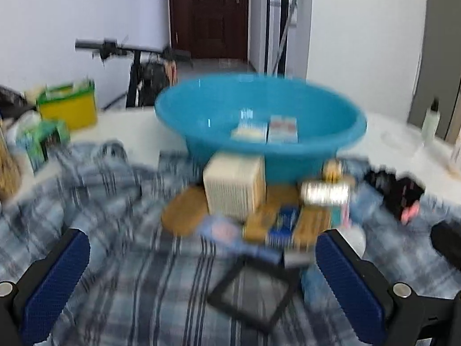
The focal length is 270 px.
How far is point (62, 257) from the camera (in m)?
0.08
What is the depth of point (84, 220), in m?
0.29
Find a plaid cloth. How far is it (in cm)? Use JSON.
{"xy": [159, 332], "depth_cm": 20.8}
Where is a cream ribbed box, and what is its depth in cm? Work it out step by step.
Pixel: (233, 183)
Edge pixels: (230, 217), (237, 154)
Apparent size = √((237 - 230)² + (217 - 154)²) = 63 px
Physical size ≈ 7.4 cm
Distance = focal length × physical size / apparent size = 270 × 7.4 / 63 = 31.7 cm
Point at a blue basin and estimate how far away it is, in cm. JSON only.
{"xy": [261, 123], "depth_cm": 55.8}
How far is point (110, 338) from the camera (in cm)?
19.9
